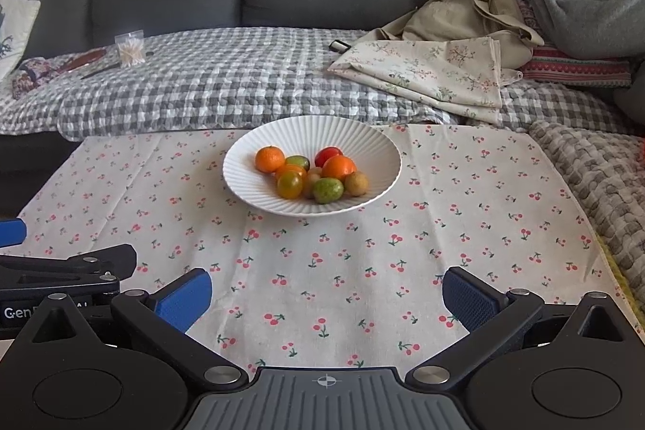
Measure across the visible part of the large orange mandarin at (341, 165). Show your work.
Real size ≈ 3.5 cm
Edge pixels: (326, 178), (350, 158)
Size in the image = √((350 − 326)² + (178 − 158)²) = 31 px
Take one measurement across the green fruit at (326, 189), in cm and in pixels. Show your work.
Real size ≈ 3.3 cm
Edge pixels: (313, 194), (342, 185)
Size in the image = √((342 − 313)² + (194 − 185)²) = 30 px
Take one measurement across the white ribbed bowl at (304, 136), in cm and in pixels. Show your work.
Real size ≈ 21.0 cm
Edge pixels: (222, 168), (400, 163)
Size in the image = √((400 − 222)² + (168 − 163)²) = 178 px
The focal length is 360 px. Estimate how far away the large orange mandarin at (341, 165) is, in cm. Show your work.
Distance from the camera = focal length × real size / size in the image = 360 × 3.5 / 31 = 40.6 cm
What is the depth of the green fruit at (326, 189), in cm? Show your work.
Distance from the camera = focal length × real size / size in the image = 360 × 3.3 / 30 = 39.6 cm
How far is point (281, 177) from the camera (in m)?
0.395
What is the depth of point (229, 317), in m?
0.292
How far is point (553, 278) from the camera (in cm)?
30.4
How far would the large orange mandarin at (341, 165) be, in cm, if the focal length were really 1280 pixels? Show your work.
Distance from the camera = focal length × real size / size in the image = 1280 × 3.5 / 31 = 144.5 cm
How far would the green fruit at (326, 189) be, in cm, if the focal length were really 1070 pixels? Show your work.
Distance from the camera = focal length × real size / size in the image = 1070 × 3.3 / 30 = 117.7 cm
